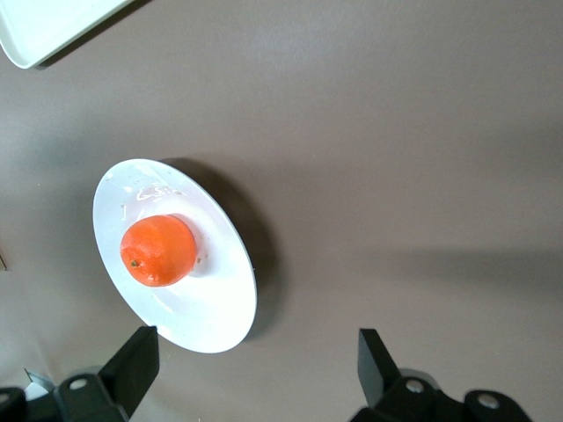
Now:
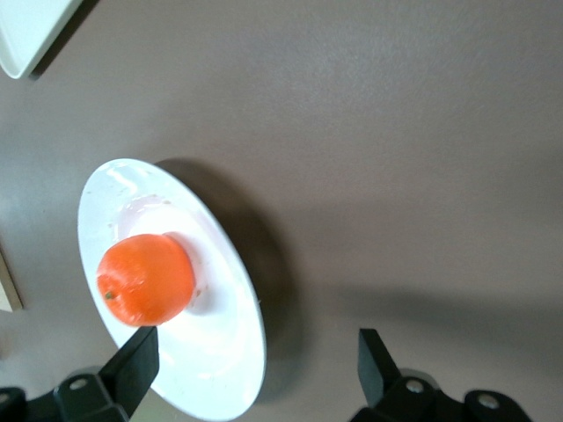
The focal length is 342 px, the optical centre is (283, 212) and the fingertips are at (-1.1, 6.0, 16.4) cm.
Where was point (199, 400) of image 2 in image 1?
[197, 340]
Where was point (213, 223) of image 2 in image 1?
[217, 209]
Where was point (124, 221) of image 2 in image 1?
[135, 203]
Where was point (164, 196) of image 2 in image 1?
[173, 187]
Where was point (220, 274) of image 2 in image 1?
[219, 247]
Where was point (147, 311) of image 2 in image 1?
[163, 275]
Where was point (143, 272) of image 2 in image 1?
[162, 246]
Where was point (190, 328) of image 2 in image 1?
[190, 287]
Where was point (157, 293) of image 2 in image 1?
[172, 261]
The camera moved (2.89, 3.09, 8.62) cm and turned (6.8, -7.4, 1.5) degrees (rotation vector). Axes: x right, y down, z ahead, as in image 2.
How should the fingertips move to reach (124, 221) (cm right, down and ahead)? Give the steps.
In image 1: (135, 203)
Lens distortion: small
Without the rotation = (135, 203) rotated by (-6.8, 7.4, -1.5) degrees = (185, 246)
Disparity in x = 185 - 124 = 61 px
Pixels from centre = 185 - 283 = -98 px
Depth = (focal length × move right - pixels from centre × move ahead) / disparity = (342 × 2.89 - (-98) × 8.62) / 61 = (988.38 - (-844.76)) / 61 = 1833.14 / 61 = 30.1 cm
Right of the camera ≈ -14.1 cm
Down from the camera ≈ 0.8 cm
From the fingertips = (right, down, depth) - fingertips = (-14.1, 0.8, 30.1) - (-1.1, 6.0, 16.4) = (-13.0, -5.2, 13.7) cm
Between the fingers? no
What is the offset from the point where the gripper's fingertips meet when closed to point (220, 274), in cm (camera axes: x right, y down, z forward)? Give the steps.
In image 1: (219, 247)
Lens distortion: small
Without the rotation = (219, 247) rotated by (-6.8, 7.4, -1.5) degrees = (265, 289)
Disparity in x = 265 - 220 = 45 px
Pixels from centre = 265 - 283 = -18 px
Depth = (focal length × move right - pixels from centre × move ahead) / disparity = (342 × 2.89 - (-18) × 8.62) / 45 = (988.38 - (-155.16)) / 45 = 1143.54 / 45 = 25.4 cm
Right of the camera = (x - centre x) × depth / focal length = (220 - 283) × 25.4 / 342 = -4.7 cm
Down from the camera = (y - centre y) × depth / focal length = (274 - 212) × 25.4 / 342 = 4.6 cm
From the fingertips = (right, down, depth) - fingertips = (-4.7, 4.6, 25.4) - (-1.1, 6.0, 16.4) = (-3.6, -1.4, 9.0) cm
Between the fingers? no
